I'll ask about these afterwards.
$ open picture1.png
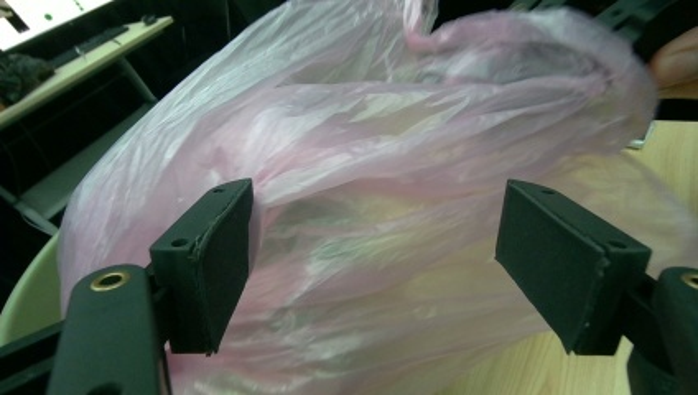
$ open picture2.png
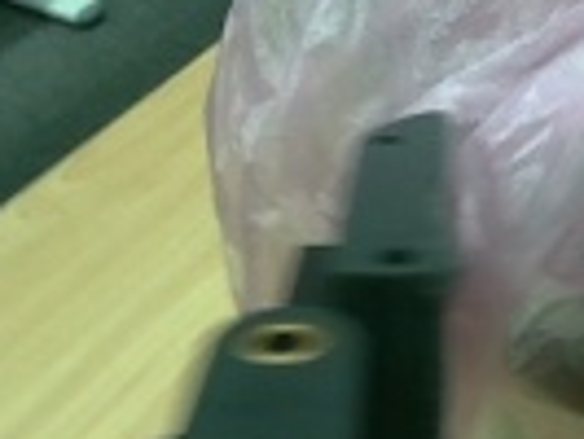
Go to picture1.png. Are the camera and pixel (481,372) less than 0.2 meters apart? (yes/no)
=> No.
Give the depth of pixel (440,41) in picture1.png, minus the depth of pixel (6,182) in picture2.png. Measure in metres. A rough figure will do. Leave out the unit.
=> -1.43
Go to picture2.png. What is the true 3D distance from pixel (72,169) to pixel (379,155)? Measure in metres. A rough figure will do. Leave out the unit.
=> 0.40
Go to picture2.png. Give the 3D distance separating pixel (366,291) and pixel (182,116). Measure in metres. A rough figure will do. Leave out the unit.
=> 0.43
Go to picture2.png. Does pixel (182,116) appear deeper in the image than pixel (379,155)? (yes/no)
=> Yes.
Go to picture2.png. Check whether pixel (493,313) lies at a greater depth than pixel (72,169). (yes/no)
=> No.
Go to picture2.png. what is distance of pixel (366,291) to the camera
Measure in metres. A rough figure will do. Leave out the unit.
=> 0.08
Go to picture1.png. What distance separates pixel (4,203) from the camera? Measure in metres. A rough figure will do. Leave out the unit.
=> 1.48
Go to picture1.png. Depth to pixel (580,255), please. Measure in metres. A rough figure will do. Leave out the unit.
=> 0.07
